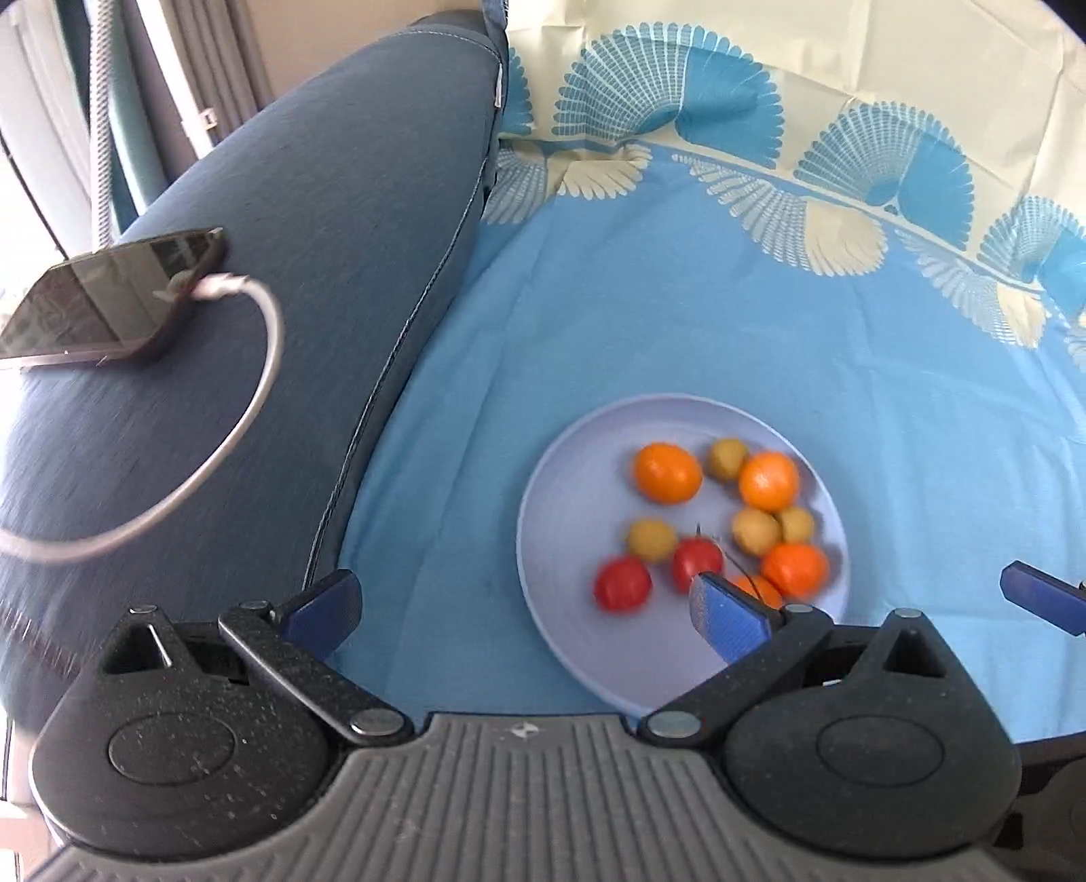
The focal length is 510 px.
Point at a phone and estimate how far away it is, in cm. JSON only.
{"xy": [112, 302], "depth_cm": 16.1}
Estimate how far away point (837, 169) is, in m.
0.44
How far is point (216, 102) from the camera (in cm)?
52.8
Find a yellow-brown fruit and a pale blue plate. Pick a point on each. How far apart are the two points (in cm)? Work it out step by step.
Yellow-brown fruit: at (651, 540), depth ≈ 27.0 cm
Pale blue plate: at (576, 475), depth ≈ 29.2 cm
Difference in the image plane ≈ 5.3 cm
Depth difference = 29.2 - 27.0 = 2.2 cm
Distance = √(difference in the image plane² + depth difference²) = √(5.3² + 2.2²) = 5.7 cm
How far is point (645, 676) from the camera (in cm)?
24.1
